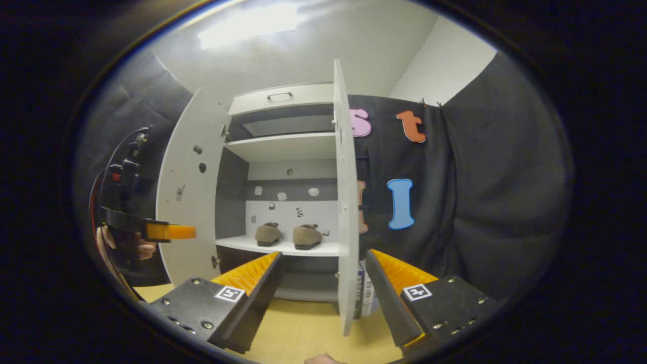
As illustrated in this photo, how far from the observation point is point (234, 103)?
0.59 metres

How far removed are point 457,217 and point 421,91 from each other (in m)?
1.38

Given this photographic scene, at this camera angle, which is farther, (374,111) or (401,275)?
(374,111)

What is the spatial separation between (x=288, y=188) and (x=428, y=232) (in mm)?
846

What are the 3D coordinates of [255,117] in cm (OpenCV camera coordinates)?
(-32.0, -35.6, 63.6)

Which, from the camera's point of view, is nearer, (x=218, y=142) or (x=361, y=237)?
(x=218, y=142)

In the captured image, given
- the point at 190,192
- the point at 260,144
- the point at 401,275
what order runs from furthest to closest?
1. the point at 260,144
2. the point at 190,192
3. the point at 401,275

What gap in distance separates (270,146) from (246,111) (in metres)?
0.22

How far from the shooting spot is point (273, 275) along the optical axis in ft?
0.35

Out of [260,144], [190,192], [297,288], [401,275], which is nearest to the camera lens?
[401,275]

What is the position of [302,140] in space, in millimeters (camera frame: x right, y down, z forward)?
(-87, -199, 596)

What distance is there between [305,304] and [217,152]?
77.5 centimetres

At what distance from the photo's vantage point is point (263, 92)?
0.60m

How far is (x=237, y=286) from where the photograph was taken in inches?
2.98

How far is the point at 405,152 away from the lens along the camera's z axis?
841 mm

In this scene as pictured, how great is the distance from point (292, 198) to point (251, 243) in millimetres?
327

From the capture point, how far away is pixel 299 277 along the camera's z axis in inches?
24.11

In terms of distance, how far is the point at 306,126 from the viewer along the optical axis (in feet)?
2.55

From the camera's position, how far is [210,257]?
16.87 inches

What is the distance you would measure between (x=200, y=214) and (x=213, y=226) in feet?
0.29

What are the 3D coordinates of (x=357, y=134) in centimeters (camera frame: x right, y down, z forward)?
(18.4, -33.3, 86.6)

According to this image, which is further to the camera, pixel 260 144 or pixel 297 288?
pixel 260 144

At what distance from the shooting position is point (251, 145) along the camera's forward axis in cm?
61.6
